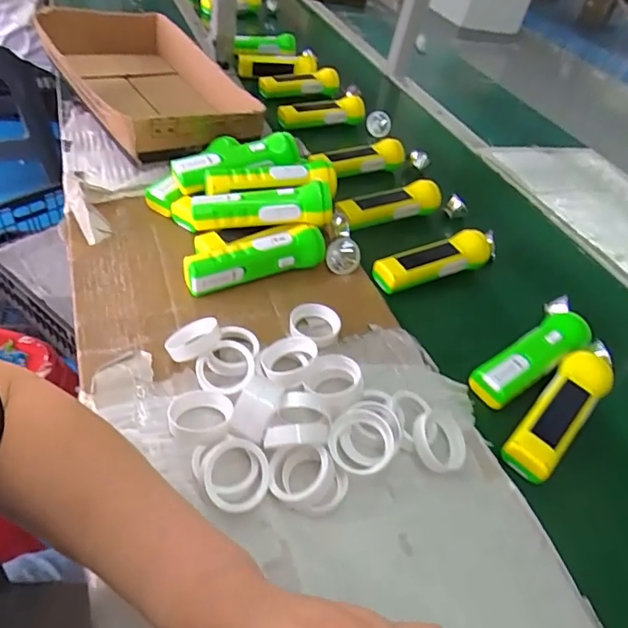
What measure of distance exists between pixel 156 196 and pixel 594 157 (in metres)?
0.719

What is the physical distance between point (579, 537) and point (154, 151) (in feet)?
2.339

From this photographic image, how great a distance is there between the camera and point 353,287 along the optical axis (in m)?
0.576

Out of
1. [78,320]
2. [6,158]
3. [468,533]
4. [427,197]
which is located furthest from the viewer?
[6,158]

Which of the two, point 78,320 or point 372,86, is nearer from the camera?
point 78,320

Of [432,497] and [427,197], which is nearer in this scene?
[432,497]

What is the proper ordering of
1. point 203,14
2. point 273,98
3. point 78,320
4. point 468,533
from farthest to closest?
point 203,14 → point 273,98 → point 78,320 → point 468,533

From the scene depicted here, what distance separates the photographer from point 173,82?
2.706 feet

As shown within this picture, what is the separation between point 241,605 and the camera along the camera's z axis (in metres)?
0.216

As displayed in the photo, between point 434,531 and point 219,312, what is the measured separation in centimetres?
29.8

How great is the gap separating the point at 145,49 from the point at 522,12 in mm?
1981

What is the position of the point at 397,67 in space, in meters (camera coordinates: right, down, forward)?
(0.176, -0.520, 1.005)

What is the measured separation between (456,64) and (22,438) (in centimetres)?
106.7

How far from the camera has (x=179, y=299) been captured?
20.29 inches

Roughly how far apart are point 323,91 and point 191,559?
0.817 metres

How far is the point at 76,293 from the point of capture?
1.614 ft

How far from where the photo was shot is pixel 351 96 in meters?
0.817

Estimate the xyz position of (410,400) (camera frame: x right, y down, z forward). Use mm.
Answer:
(88, 79, 436)

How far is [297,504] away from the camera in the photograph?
361 mm

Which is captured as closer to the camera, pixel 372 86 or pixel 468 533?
pixel 468 533

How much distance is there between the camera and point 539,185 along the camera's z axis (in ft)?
2.460

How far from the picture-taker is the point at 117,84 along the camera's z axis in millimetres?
786

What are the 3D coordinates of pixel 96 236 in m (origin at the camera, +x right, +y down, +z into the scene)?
(-0.252, -0.090, 0.551)
